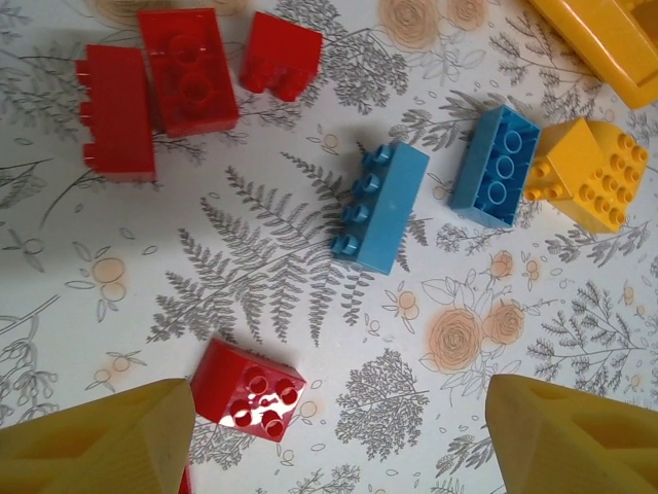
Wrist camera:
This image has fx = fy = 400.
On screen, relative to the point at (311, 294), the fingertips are lower.
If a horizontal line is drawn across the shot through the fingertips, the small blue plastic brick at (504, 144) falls above it.
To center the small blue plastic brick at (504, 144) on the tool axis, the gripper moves 96 mm to the right and 25 mm up.
